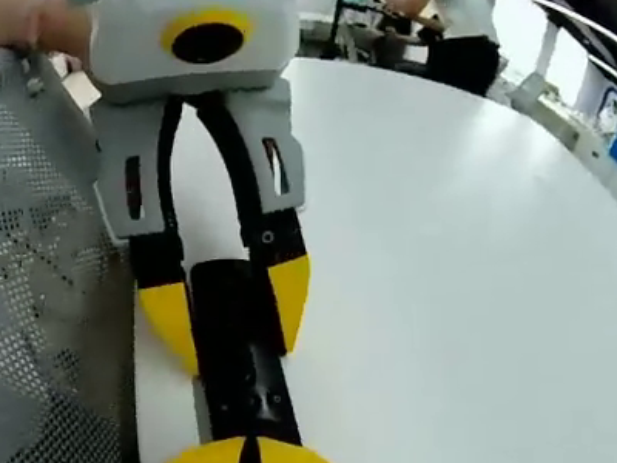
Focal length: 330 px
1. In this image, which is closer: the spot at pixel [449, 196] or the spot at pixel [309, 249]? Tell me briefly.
Pretty sure it's the spot at pixel [309, 249].
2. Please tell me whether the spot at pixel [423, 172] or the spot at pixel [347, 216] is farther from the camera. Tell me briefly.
The farther one is the spot at pixel [423, 172].
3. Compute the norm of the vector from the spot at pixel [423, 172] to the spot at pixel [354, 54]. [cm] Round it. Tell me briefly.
The distance is about 202 cm.
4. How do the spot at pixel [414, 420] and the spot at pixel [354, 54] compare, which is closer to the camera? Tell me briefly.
the spot at pixel [414, 420]
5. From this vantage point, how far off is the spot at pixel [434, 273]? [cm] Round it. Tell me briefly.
About 23 cm from the camera.
